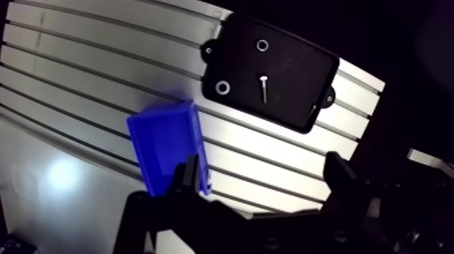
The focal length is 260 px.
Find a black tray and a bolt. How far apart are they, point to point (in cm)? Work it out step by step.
Black tray: pixel (293, 75), depth: about 41.4 cm
Bolt: pixel (263, 80), depth: about 40.8 cm
Gap in the image plane: about 5.4 cm
Depth gap = 41.4 - 40.8 = 0.6 cm
Straight-line distance = sqrt(gap in the image plane^2 + depth gap^2) = sqrt(5.4^2 + 0.6^2) = 5.4 cm
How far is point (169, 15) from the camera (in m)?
0.396
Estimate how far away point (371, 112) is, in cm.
42.9
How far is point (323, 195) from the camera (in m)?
0.493
